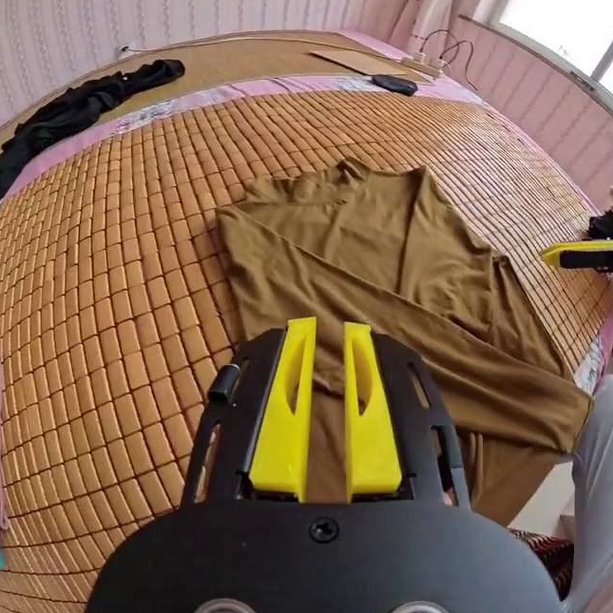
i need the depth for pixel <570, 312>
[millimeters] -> About 360 mm
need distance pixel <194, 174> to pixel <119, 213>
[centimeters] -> About 14.0 cm
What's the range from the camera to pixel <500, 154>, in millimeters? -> About 592 mm
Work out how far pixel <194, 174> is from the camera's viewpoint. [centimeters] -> About 40.8 cm
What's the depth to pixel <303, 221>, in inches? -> About 14.6 in
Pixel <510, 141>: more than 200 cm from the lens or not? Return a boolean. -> False
